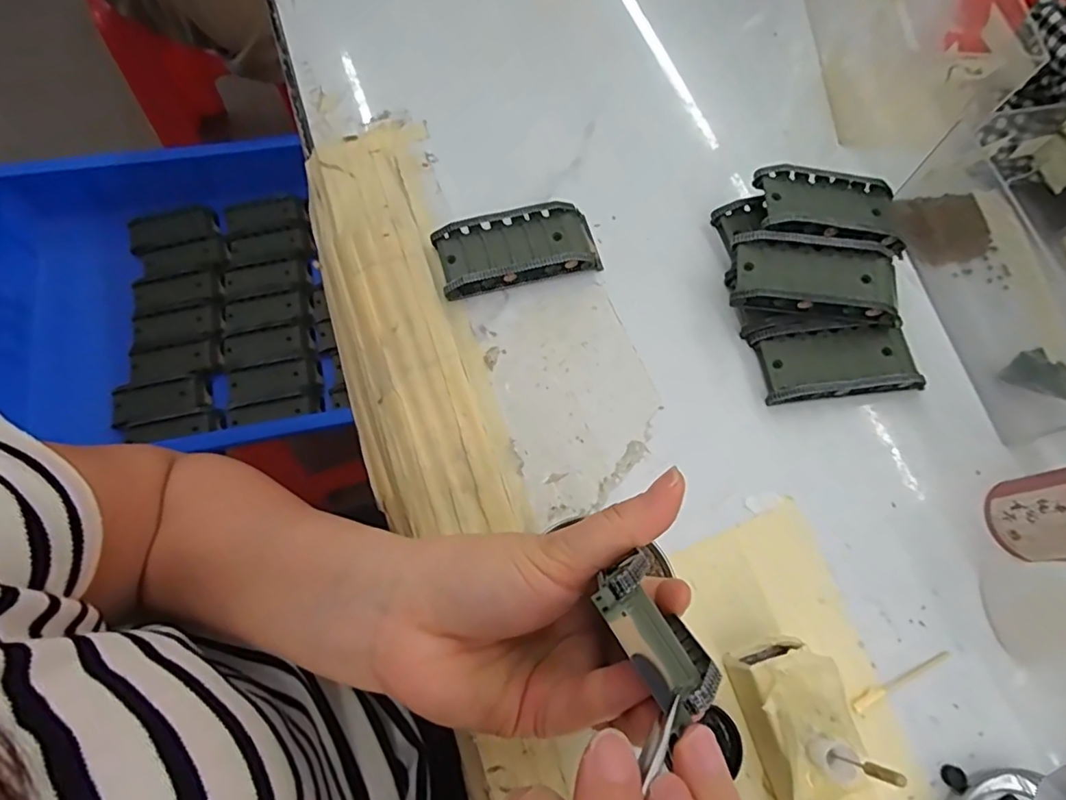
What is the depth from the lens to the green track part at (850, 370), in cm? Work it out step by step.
Edges: (762, 373), (913, 357)
Actual size across the line of sight ≈ 8.8 cm
Size in the image = √((913 − 762)² + (373 − 357)²) = 152 px
Focal length ≈ 550 px
Depth = focal length × actual size / size in the image = 550 × 8.8 / 152 = 31.8 cm
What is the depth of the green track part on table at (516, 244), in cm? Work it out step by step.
Edges: (440, 263), (591, 232)
Actual size across the line of sight ≈ 9.4 cm
Size in the image = √((591 − 440)² + (263 − 232)²) = 154 px
Depth = focal length × actual size / size in the image = 550 × 9.4 / 154 = 33.6 cm
